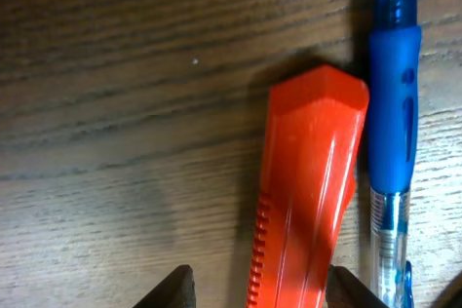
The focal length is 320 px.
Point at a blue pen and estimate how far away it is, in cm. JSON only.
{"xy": [396, 34], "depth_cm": 6.9}
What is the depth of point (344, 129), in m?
0.075
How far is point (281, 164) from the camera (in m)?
0.080
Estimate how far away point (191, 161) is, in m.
0.093
